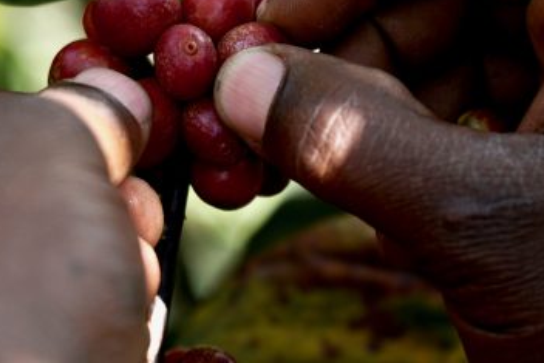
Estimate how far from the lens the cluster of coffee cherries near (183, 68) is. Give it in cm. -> Approx. 32.2 cm.
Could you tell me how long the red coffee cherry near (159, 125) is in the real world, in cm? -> Approx. 1.4 cm.
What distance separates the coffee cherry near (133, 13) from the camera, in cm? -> Approx. 32.4 cm.
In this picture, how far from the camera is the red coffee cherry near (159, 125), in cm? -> Approx. 32.4 cm.
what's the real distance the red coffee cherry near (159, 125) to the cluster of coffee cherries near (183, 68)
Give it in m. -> Approx. 0.011 m.
